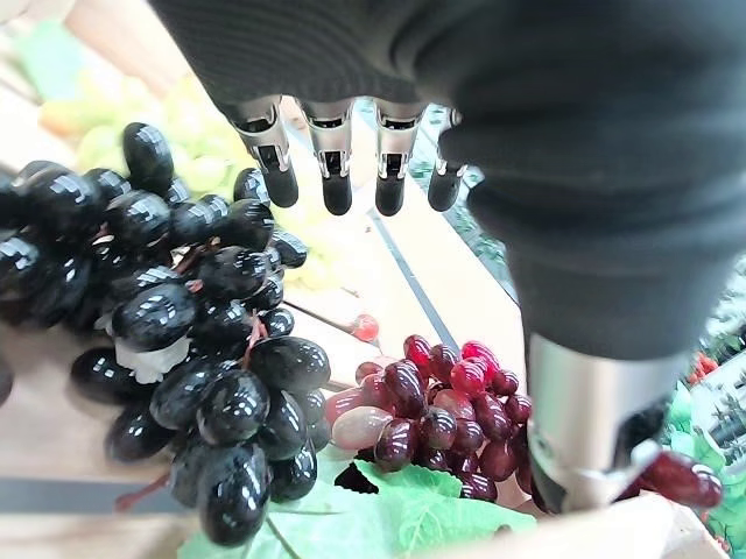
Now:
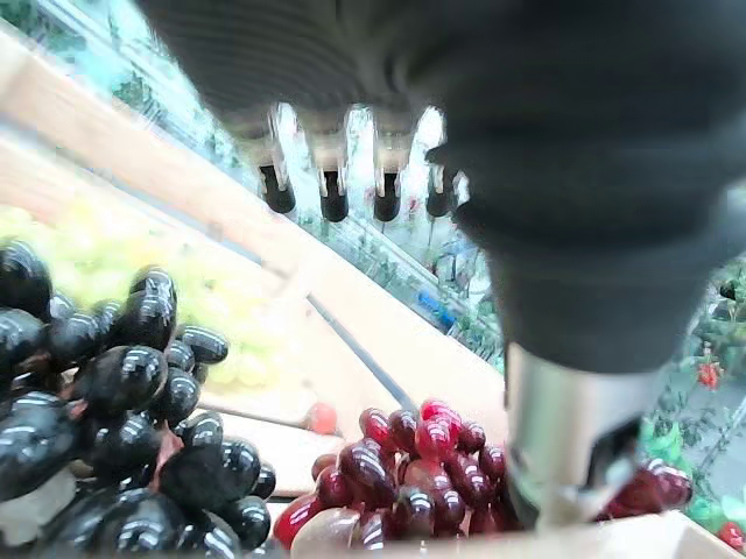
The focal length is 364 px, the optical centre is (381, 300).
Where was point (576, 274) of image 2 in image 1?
on the gripper
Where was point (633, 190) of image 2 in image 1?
on the gripper
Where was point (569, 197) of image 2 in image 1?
on the gripper
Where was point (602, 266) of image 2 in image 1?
on the gripper
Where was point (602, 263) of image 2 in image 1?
on the gripper
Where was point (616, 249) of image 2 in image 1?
on the gripper
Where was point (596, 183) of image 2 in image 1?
on the gripper
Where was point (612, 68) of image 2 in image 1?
on the gripper
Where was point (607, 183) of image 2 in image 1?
on the gripper
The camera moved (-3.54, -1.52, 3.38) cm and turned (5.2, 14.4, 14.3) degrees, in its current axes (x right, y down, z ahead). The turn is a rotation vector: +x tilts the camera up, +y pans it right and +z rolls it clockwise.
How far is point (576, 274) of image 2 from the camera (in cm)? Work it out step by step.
In image 1: it moves with the camera, so can't triangulate
Estimated depth ≈ 6.0 cm
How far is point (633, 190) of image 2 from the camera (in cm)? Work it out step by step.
In image 1: it moves with the camera, so can't triangulate
Estimated depth ≈ 5.1 cm
